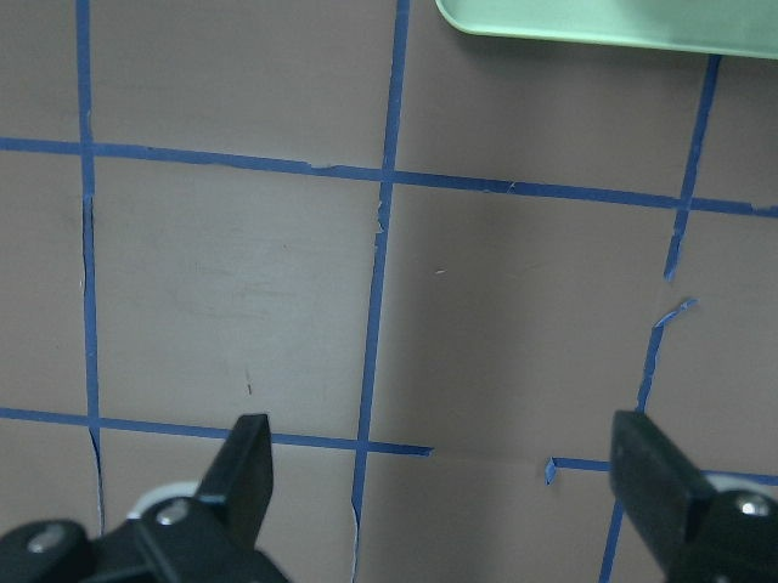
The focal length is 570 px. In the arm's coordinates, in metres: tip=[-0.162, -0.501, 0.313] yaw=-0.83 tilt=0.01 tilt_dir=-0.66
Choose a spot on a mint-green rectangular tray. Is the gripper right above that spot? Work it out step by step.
Mint-green rectangular tray: at (725, 27)
Spot straight below the gripper: (416, 258)
Gap right in the picture ≈ 0.233 m
Gap up in the picture ≈ 0.172 m
Picture right, in the arm's axes = (cos(yaw), sin(yaw)) = (cos(-0.83), sin(-0.83)) = (0.675, -0.738)
Picture up, in the arm's axes = (-sin(yaw), cos(yaw)) = (0.738, 0.675)
Move = gap right × picture right + gap up × picture up = 0.233 × (0.675, -0.738) + 0.172 × (0.738, 0.675) = (0.284, -0.056) m
Target = tip + move = (-0.162, -0.501) + (0.284, -0.056) = (0.122, -0.557) m
Length of the move = √(0.284² + (-0.056)²) = 0.289 m
Lined up (within 0.02 m)? 0.289 ≥ 0.02, so no
